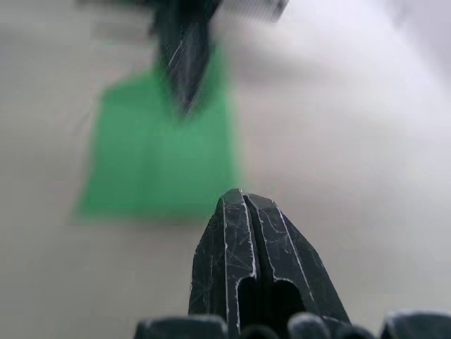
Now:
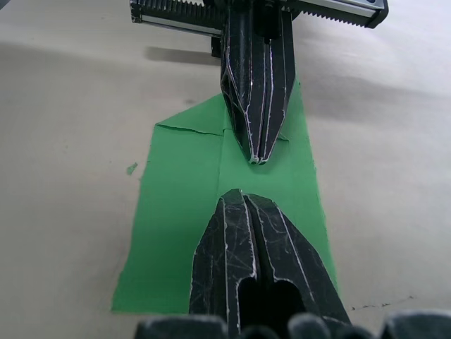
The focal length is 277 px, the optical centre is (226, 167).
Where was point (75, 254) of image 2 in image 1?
[44, 177]
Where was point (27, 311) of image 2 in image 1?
[7, 215]
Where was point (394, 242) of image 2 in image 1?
[294, 169]
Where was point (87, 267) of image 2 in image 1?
[54, 186]
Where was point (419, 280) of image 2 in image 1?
[309, 192]
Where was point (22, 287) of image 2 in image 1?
[1, 200]
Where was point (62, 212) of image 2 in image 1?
[30, 149]
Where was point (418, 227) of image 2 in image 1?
[313, 159]
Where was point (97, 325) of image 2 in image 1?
[65, 223]
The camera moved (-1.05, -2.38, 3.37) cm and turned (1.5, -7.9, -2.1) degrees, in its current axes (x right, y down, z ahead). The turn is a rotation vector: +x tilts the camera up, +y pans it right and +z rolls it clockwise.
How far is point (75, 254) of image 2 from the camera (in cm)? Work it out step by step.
In image 1: (44, 177)
Lens distortion: small
With the camera's turn undone = (44, 177) rotated by (-1.5, 7.9, 2.1) degrees = (94, 178)
Parallax in y = 178 - 254 = -76 px
Pixels from centre = 178 - 167 = 11 px
Depth = (focal length * move down - pixels from centre * move ahead) / parallax = (277 * (-2.38) - 11 * 3.37) / (-76) = (-659.26 - 37.07) / (-76) = -696.33 / (-76) = 9.2 cm
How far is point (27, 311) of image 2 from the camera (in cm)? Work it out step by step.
In image 1: (7, 215)
Lens distortion: small
With the camera's turn undone = (7, 215) rotated by (-1.5, 7.9, 2.1) degrees = (61, 211)
Parallax in y = 211 - 311 = -100 px
Pixels from centre = 211 - 167 = 44 px
Depth = (focal length * move down - pixels from centre * move ahead) / parallax = (277 * (-2.38) - 44 * 3.37) / (-100) = (-659.26 - 148.28) / (-100) = -807.54 / (-100) = 8.1 cm
